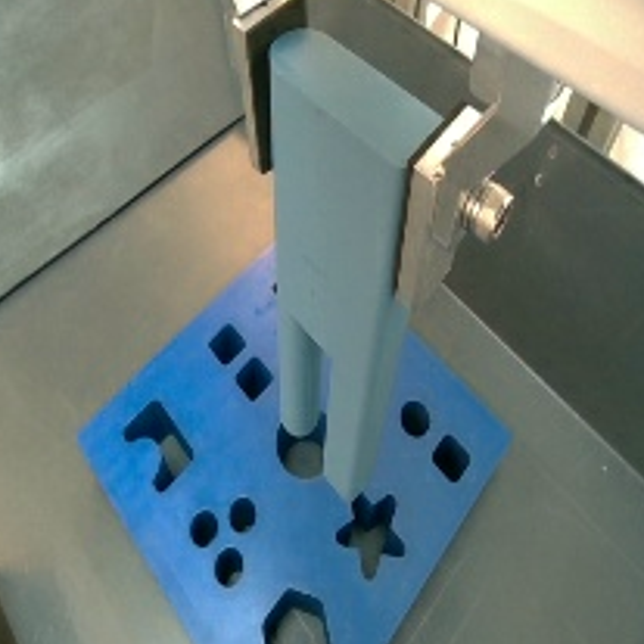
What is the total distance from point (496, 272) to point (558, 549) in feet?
0.572

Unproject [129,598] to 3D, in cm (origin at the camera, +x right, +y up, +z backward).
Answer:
(-13.8, -14.9, -34.7)

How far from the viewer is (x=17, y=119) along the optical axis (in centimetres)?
44.8

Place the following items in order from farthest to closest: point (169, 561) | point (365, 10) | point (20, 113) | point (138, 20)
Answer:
point (138, 20), point (20, 113), point (365, 10), point (169, 561)

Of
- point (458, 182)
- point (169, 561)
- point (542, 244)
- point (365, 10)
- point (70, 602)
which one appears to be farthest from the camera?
point (365, 10)

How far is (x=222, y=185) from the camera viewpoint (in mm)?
521

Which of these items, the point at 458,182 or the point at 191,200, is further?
the point at 191,200

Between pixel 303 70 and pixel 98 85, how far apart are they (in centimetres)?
44.4

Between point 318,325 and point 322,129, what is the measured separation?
58 mm

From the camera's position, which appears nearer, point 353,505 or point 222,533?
point 222,533

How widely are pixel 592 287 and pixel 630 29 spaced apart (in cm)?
35.3

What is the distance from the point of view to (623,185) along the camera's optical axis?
1.100 ft

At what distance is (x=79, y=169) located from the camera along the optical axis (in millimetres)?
481

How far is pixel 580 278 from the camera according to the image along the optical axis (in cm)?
37.9

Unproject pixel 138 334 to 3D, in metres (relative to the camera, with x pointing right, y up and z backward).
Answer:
(-0.167, -0.008, -0.440)

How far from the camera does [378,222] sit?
123 millimetres

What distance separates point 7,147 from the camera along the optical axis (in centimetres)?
44.6

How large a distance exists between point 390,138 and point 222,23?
507mm

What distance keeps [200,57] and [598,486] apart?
1.658ft

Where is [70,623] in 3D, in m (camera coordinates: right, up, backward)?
(-0.177, -0.159, -0.340)

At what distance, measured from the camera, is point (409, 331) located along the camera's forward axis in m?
0.388

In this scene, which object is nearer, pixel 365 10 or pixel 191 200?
pixel 365 10

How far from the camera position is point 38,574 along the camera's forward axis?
353mm
